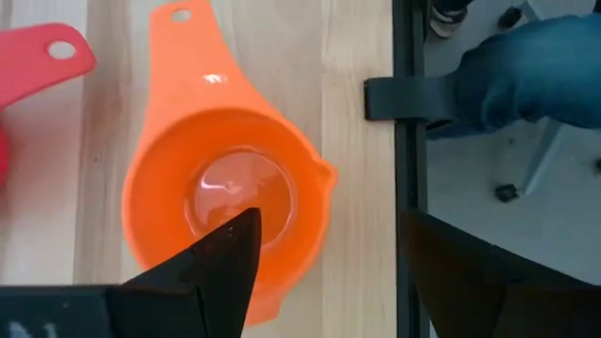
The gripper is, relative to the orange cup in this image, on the right.
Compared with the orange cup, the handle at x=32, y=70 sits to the left in the photo.
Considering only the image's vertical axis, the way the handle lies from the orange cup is up.
